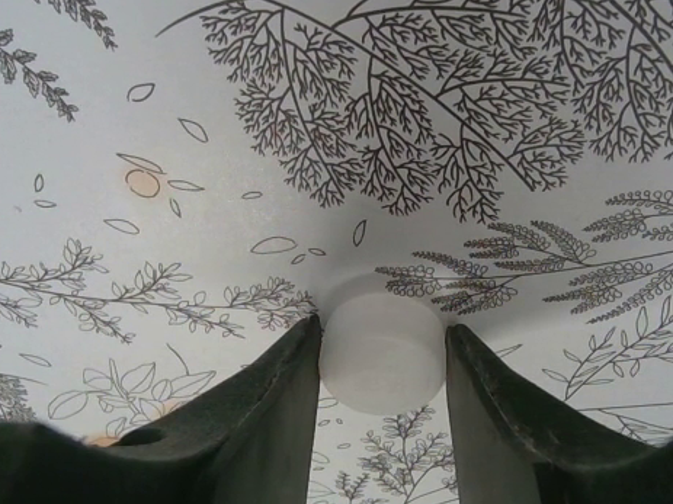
1. So how far away from us is the white cap at <383, 352> in this picture?
A: 7 centimetres
B: 14 centimetres
B
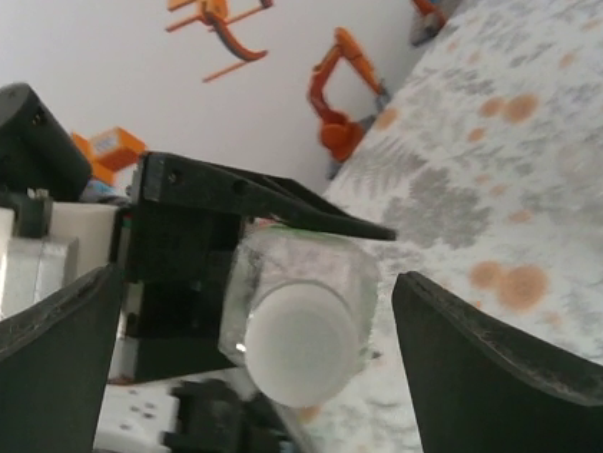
2. So how far away from us is the white cap at <302, 346> in this picture?
A: 28 centimetres
B: 16 centimetres
C: 9 centimetres
B
